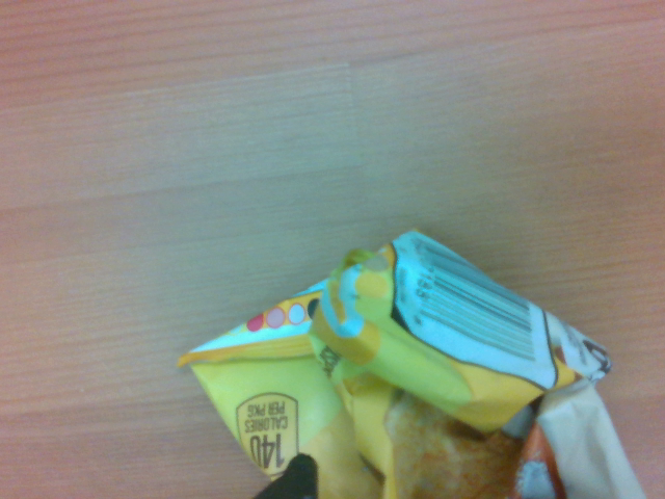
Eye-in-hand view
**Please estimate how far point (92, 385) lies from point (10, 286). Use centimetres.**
3.6

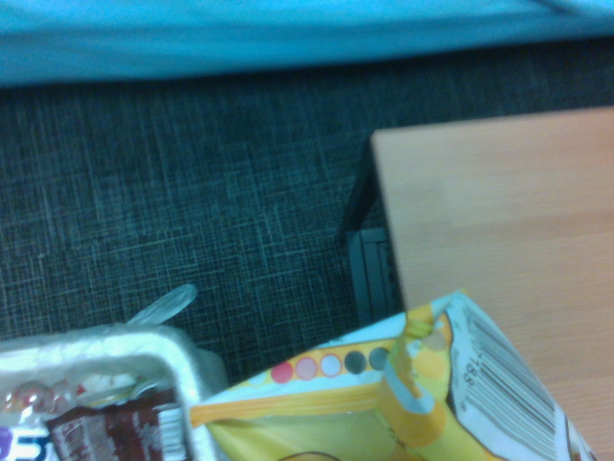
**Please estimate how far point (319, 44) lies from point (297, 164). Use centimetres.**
16.7

